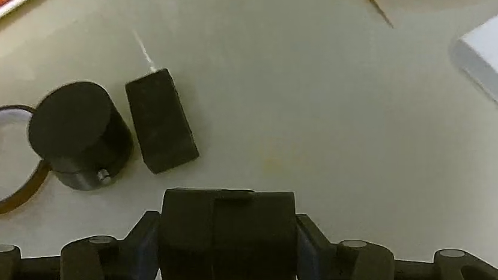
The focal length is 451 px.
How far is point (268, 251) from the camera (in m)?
0.11
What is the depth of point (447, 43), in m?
0.30
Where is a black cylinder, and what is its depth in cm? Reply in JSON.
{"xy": [81, 141], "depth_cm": 24.6}
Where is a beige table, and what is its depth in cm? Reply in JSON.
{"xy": [294, 89], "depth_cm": 29.6}
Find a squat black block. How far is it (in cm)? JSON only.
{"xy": [228, 243], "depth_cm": 11.4}
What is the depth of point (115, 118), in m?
0.26
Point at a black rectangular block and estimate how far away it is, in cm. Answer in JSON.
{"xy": [162, 128], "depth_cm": 27.5}
